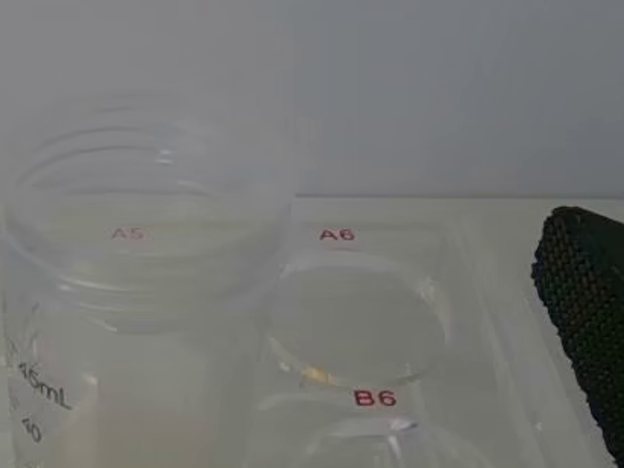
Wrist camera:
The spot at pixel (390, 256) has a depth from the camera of 28cm.
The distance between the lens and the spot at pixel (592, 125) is 30cm.
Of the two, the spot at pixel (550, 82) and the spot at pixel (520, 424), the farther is the spot at pixel (550, 82).
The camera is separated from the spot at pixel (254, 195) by 29cm.
